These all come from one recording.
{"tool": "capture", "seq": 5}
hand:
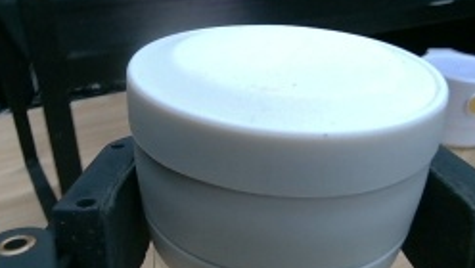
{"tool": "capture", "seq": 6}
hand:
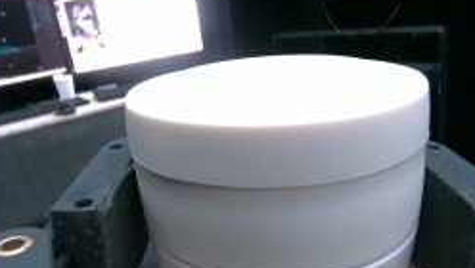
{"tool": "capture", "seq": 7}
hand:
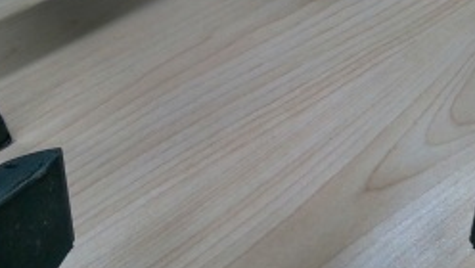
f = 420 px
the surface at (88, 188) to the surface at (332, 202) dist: 9 centimetres
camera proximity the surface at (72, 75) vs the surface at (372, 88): the surface at (372, 88)
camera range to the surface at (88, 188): 16 centimetres
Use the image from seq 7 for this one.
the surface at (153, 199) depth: 15 centimetres
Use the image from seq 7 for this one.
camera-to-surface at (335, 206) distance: 14 centimetres
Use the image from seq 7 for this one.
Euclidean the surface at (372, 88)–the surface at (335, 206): 6 centimetres
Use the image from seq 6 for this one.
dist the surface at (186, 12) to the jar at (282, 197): 184 centimetres
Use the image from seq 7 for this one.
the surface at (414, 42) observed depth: 19 centimetres
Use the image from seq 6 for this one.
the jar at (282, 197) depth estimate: 6 centimetres
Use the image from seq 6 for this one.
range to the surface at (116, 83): 175 centimetres
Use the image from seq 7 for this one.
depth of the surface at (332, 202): 14 centimetres
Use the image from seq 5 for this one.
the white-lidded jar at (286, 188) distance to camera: 6 centimetres
